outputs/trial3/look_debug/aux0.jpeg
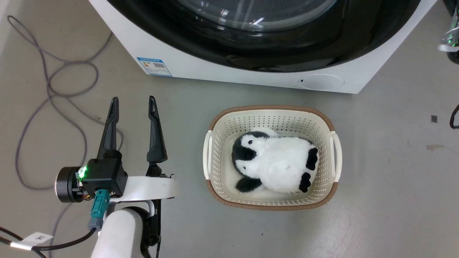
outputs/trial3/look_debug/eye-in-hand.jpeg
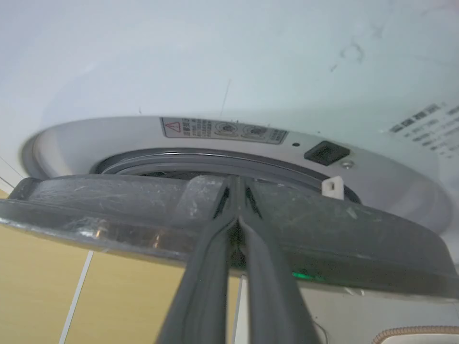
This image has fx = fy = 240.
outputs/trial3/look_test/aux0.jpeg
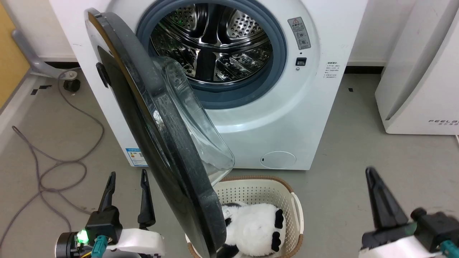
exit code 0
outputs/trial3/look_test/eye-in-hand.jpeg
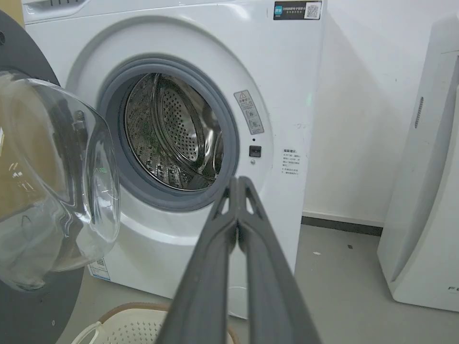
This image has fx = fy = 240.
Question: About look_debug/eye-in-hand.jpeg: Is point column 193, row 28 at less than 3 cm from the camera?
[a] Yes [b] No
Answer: [b] No

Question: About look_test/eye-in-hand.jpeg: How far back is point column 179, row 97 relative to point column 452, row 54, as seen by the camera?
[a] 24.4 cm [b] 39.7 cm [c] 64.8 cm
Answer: [b] 39.7 cm

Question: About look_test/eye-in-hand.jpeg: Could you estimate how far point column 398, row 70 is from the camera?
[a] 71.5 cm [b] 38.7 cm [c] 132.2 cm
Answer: [a] 71.5 cm

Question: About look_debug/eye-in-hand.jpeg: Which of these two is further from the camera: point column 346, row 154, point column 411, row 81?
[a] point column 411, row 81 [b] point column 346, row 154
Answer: [b] point column 346, row 154

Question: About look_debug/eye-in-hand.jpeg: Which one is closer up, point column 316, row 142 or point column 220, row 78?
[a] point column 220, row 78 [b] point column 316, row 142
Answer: [a] point column 220, row 78

